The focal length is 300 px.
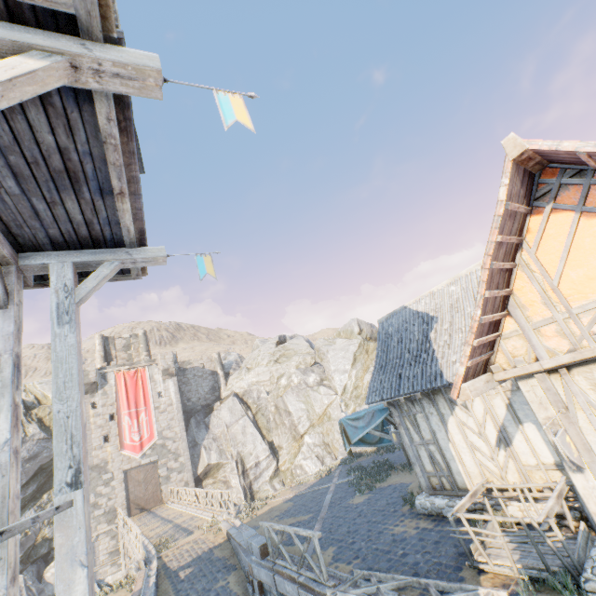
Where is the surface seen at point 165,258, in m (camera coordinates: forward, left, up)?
(4.72, 2.10, 0.63)

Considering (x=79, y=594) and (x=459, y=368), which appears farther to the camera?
(x=459, y=368)

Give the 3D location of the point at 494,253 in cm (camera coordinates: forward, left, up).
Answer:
(439, -289, 65)

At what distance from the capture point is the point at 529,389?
5.05 metres

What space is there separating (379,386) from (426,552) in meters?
4.46

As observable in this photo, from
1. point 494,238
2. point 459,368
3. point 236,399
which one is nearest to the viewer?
point 494,238

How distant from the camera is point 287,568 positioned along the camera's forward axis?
8273 millimetres

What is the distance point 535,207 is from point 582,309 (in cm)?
168

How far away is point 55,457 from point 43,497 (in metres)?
33.1

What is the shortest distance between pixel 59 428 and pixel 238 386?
37238mm

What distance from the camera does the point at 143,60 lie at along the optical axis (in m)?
2.39

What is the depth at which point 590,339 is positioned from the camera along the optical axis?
4234 mm

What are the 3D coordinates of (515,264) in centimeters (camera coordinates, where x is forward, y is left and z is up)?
(486, -355, 55)

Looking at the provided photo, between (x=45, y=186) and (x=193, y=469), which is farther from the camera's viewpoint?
(x=193, y=469)

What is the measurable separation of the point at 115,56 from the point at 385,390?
1019cm

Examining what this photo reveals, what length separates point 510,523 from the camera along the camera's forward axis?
22.9 ft

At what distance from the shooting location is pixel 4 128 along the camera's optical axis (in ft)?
8.69

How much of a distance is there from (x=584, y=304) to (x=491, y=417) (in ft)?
15.2

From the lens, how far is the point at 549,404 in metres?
4.84

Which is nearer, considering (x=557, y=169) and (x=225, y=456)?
(x=557, y=169)

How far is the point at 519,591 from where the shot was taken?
16.5 feet

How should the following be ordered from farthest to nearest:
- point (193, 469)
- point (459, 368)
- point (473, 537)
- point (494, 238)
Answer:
point (193, 469) → point (473, 537) → point (459, 368) → point (494, 238)

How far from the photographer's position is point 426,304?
1091 cm
